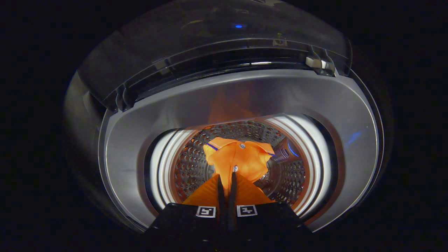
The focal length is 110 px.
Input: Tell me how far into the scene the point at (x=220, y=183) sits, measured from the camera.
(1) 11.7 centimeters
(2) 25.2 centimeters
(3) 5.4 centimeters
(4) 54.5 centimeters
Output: (1)
